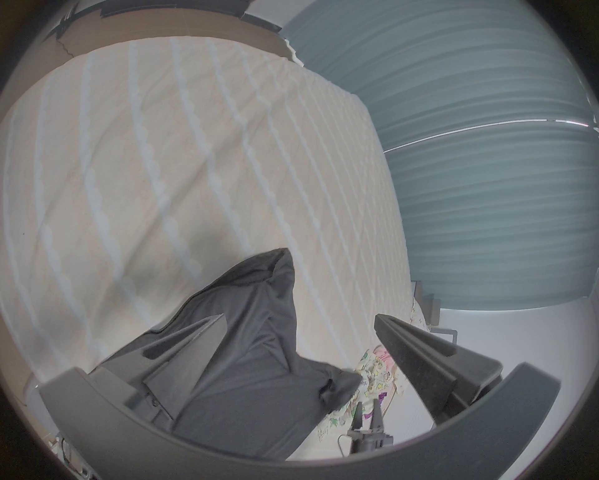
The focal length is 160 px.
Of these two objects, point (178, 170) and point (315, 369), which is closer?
point (178, 170)

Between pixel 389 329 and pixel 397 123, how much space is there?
1.445 m

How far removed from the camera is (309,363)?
0.282 meters

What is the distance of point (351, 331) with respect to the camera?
1.354ft

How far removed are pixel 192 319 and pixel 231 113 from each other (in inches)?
11.81

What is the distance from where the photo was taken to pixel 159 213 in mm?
145

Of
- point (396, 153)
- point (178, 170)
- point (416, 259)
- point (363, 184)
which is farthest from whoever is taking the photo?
point (416, 259)

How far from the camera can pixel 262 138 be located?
250mm

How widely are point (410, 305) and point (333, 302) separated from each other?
114.3 centimetres

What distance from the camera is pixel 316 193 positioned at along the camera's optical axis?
34.0 cm

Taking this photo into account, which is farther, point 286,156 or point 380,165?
point 380,165

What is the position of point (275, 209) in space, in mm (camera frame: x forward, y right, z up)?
(261, -38, 50)

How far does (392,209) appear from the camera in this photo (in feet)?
2.632

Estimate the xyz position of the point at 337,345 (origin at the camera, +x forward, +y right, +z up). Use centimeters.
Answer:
(36.4, 10.0, -26.9)

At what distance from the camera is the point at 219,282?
18.4 centimetres

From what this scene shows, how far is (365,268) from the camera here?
0.488 m

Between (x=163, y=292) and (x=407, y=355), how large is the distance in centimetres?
21.8

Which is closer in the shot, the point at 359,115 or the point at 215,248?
the point at 215,248

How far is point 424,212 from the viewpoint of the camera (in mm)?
1134

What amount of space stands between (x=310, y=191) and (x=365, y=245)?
0.282 meters

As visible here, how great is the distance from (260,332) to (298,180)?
0.273m

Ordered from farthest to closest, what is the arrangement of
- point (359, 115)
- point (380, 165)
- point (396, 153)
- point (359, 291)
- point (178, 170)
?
point (396, 153)
point (380, 165)
point (359, 115)
point (359, 291)
point (178, 170)

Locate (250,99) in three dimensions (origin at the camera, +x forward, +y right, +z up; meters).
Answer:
(0.234, -0.089, 0.260)
